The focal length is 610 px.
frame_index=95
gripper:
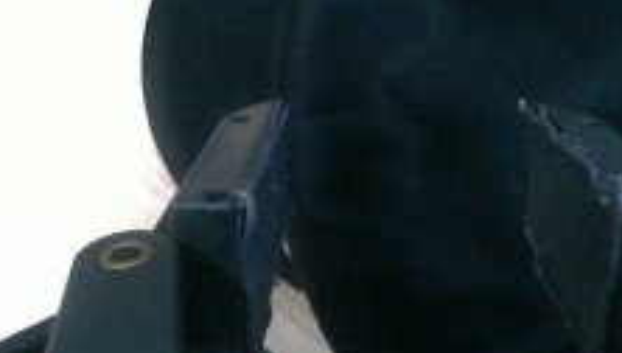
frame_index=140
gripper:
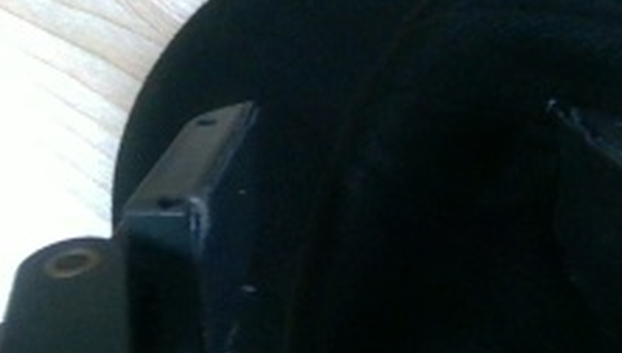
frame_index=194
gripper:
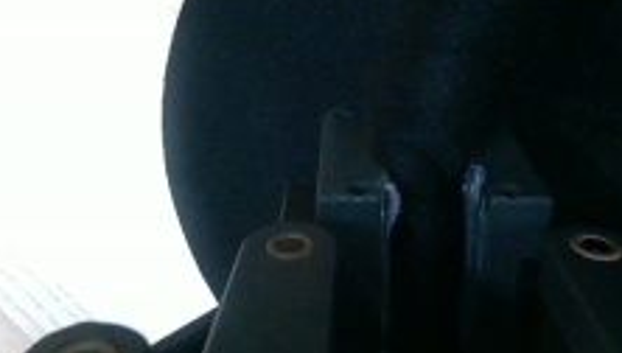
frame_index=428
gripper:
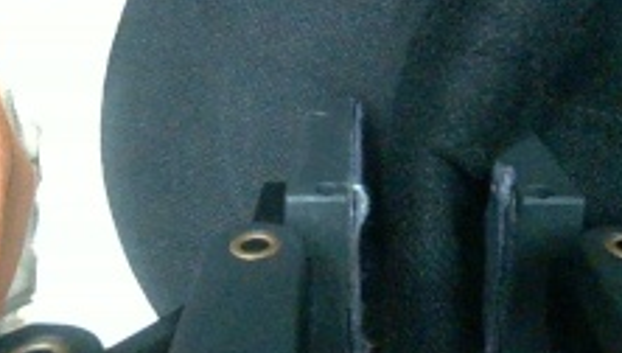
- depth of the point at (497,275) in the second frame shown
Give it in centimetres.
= 11.4
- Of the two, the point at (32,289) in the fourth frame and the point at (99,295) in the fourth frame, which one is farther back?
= point at (32,289) in the fourth frame
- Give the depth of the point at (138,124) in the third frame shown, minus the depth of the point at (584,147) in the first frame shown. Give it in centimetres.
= 7.9
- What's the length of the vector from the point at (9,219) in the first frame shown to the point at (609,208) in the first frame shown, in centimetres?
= 18.8
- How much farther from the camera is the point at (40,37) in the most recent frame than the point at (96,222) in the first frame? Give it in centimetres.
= 17.3
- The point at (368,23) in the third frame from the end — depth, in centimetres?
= 16.9
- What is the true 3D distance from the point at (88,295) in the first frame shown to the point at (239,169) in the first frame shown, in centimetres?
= 2.6
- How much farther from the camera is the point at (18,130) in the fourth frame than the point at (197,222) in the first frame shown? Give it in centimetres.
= 31.7
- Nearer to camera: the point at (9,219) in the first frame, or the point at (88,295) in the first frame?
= point at (88,295) in the first frame
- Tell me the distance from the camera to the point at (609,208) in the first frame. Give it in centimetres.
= 7.4
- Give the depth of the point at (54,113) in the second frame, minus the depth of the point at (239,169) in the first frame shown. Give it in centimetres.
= 9.6
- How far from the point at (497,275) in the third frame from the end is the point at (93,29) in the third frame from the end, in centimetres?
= 13.4
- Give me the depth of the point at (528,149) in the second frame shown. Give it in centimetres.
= 11.7
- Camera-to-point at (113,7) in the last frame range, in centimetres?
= 35.5
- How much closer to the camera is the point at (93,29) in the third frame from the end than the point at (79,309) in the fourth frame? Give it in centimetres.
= 18.1
